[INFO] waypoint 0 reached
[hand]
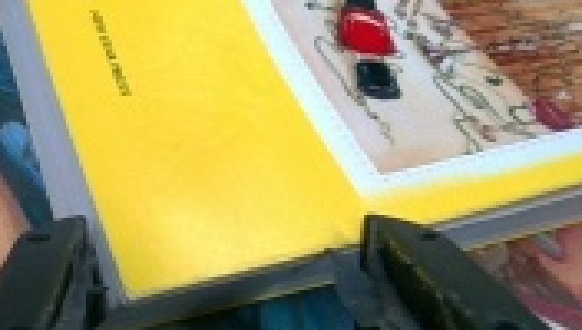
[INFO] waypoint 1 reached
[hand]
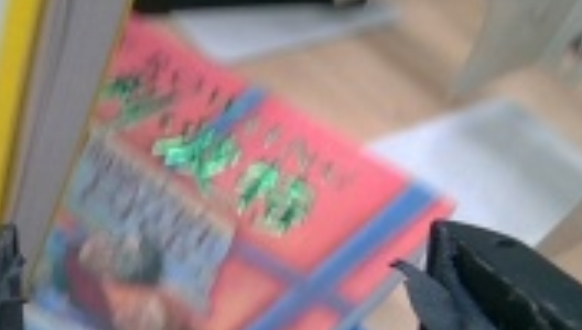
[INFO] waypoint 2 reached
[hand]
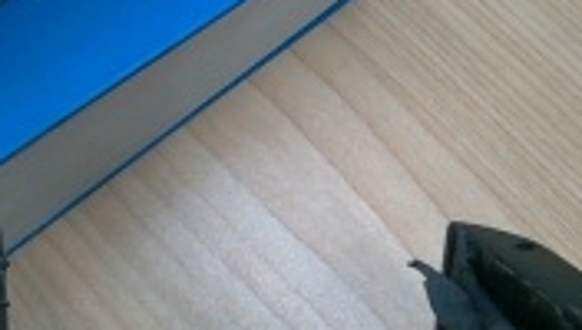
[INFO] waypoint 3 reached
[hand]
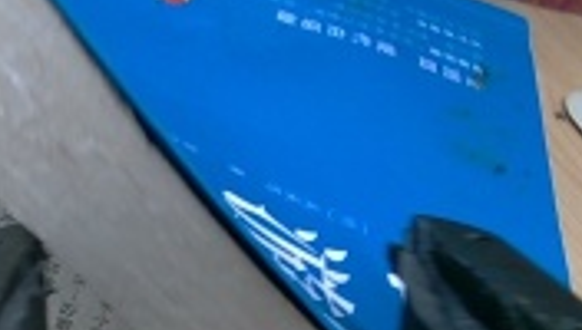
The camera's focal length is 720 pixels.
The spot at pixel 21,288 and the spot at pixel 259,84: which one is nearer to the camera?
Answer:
The spot at pixel 21,288 is nearer the lens.
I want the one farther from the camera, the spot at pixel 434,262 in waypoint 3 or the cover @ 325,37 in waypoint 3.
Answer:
That would be the cover @ 325,37 in waypoint 3.
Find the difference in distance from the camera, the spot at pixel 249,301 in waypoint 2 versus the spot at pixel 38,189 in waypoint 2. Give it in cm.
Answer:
The spot at pixel 249,301 in waypoint 2 sits 2cm further back.
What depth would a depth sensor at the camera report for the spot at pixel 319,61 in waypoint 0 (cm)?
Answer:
It's 13cm away.
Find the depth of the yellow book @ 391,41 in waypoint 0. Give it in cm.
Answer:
Roughly 14cm from the viewpoint.
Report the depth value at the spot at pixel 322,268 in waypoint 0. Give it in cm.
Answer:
Roughly 11cm.
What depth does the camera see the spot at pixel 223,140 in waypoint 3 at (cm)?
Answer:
It's roughly 14cm from the lens.
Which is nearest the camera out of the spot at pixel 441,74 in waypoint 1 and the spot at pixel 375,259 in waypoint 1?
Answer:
Looks like the spot at pixel 375,259 in waypoint 1.
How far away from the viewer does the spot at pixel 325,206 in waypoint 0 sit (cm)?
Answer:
11cm from the camera.
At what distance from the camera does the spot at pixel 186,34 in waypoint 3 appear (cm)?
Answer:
About 17cm.
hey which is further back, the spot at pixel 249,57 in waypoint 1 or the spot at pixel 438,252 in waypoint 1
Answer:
The more distant is the spot at pixel 249,57 in waypoint 1.
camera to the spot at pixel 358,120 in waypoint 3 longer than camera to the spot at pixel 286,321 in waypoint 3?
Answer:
yes
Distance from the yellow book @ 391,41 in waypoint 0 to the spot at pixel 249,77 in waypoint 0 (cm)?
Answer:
Roughly 3cm.
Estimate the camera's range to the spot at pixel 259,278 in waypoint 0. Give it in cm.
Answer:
That's 10cm.
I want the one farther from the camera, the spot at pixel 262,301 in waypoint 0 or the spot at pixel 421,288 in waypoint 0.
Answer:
I think the spot at pixel 262,301 in waypoint 0.
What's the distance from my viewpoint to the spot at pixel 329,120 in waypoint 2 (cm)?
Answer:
It's 16cm away.
